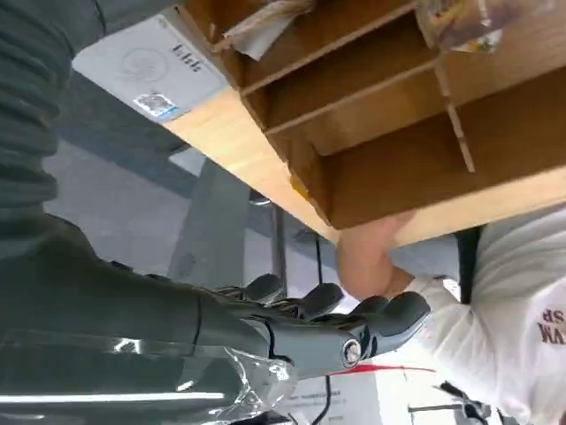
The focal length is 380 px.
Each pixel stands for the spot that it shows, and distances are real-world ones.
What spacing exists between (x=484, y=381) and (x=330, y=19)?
0.69m

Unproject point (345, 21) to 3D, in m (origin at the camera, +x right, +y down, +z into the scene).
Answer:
(0.032, -0.098, 0.194)

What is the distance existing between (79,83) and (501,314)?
56.30 inches

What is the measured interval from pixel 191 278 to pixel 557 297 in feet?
3.53

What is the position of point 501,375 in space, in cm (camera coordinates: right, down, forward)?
(39.0, 29.1, 64.6)

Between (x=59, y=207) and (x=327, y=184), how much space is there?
6.873 ft

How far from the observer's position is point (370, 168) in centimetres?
27.6

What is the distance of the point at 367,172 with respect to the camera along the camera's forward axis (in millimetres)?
275

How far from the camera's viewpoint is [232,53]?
0.727 ft

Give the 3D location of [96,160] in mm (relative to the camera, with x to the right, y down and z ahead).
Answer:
(-798, -223, 1711)

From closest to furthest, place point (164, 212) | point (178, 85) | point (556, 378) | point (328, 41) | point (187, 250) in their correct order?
point (328, 41) → point (178, 85) → point (556, 378) → point (187, 250) → point (164, 212)

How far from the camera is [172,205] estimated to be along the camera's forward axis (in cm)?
207.3

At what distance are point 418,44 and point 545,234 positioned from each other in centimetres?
71.8

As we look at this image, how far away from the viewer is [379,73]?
202 mm

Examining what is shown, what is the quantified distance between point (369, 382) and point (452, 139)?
217.23 inches

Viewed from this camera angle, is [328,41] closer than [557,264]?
Yes

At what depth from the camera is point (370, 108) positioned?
0.26 metres

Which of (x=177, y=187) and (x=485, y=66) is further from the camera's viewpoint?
(x=177, y=187)

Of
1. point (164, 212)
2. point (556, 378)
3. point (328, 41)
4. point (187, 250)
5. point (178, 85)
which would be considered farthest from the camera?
point (164, 212)

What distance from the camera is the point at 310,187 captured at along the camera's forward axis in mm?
264

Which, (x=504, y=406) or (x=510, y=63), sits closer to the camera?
(x=510, y=63)

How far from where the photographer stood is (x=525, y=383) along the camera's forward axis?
0.64 m

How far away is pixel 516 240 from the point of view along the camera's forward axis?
75.5cm
